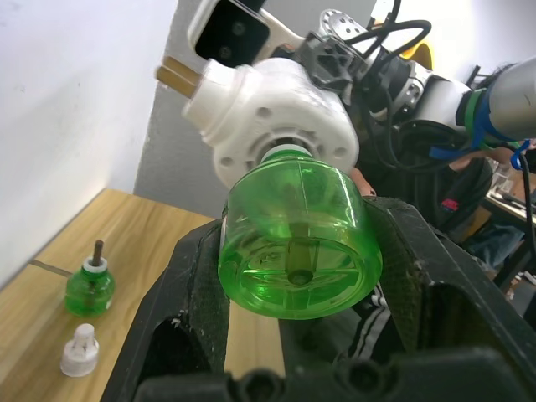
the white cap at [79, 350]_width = 1.2 in
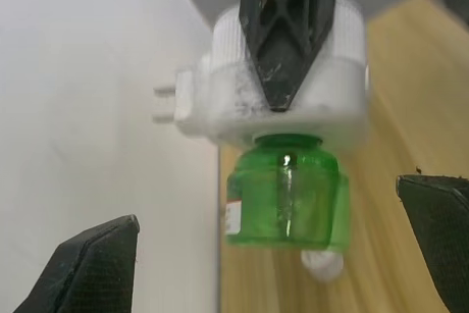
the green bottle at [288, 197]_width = 1.3 in
